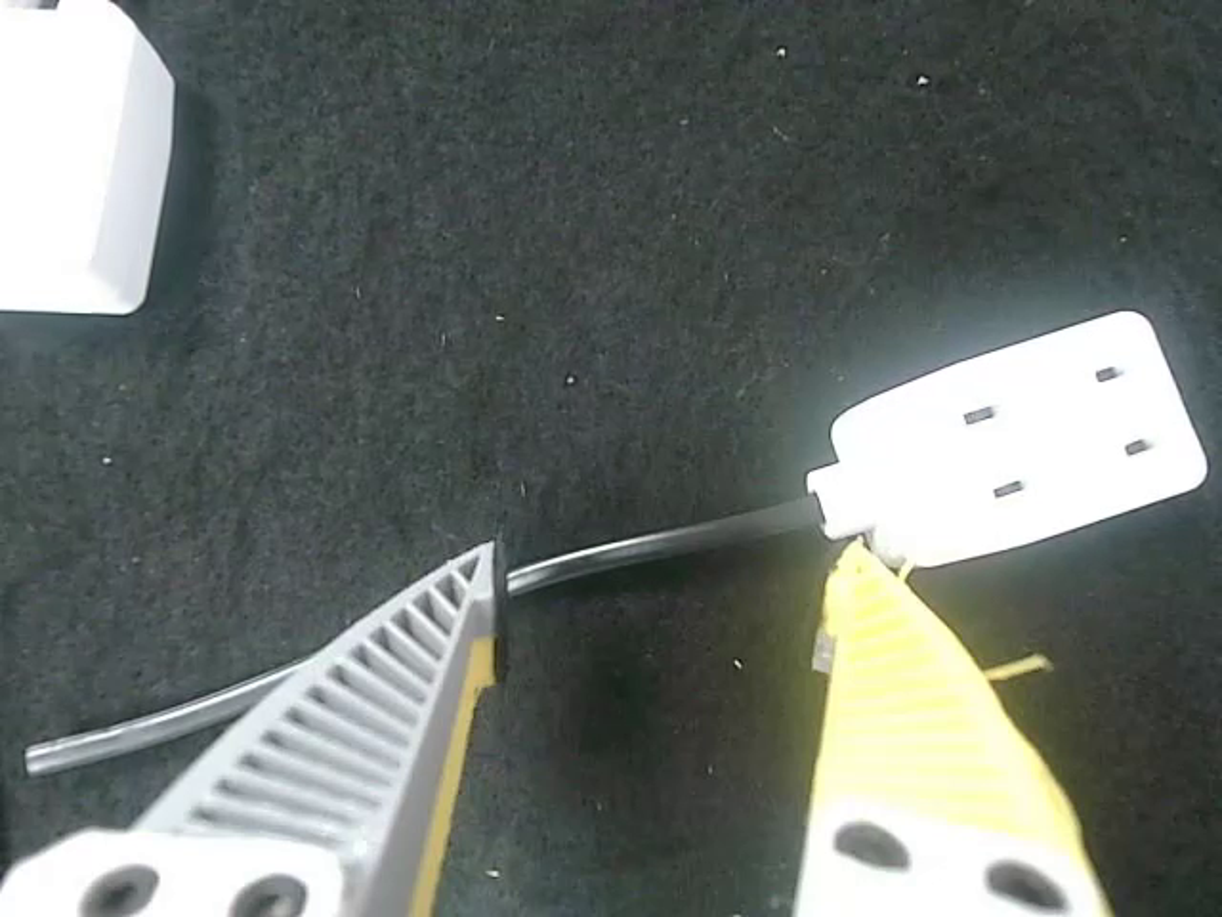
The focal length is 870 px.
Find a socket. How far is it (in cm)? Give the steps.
Pixel: (1012, 446)
Opposite edges: (821, 511), (1179, 391)
Span in pixels = √((1179 - 821)² + (511 - 391)²) = 378 px
Physical span ≈ 5.8 cm
Depth = focal length × physical span / span in pixels = 870 × 5.8 / 378 = 13.3 cm
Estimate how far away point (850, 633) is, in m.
0.11
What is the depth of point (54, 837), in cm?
14.3
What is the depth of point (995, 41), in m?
0.17
